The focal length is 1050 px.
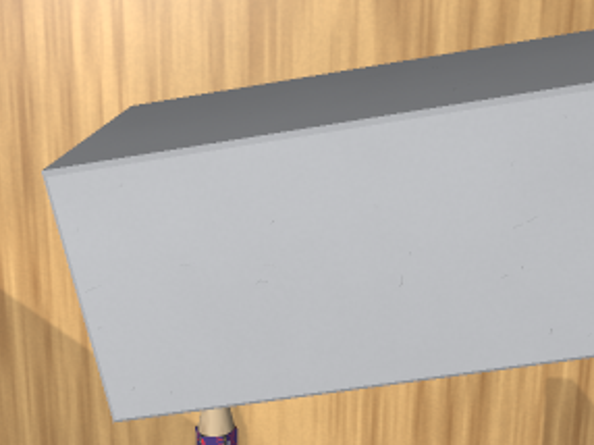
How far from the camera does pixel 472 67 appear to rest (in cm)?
18.4

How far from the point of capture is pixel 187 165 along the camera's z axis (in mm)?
167

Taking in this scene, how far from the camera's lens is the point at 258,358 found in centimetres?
17.7

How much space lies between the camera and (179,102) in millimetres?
208

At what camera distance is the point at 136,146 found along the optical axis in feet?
0.578

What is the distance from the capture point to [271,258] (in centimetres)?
17.0

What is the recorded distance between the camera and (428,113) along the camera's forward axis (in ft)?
0.522

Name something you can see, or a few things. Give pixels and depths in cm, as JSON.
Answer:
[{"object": "block", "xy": [497, 208], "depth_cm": 16.2}]
